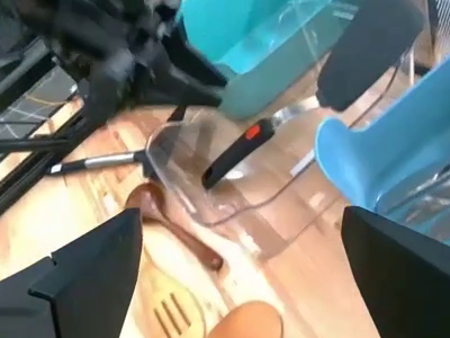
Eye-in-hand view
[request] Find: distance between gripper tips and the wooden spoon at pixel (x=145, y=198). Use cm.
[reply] 41 cm
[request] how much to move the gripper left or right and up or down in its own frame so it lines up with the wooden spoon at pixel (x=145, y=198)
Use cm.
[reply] 11 cm left; 17 cm down
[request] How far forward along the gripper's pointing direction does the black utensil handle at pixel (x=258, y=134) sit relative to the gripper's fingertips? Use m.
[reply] 0.28 m
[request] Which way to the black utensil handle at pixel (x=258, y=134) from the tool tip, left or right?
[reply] right
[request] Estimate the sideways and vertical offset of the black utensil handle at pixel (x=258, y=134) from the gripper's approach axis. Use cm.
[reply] 4 cm right; 6 cm down
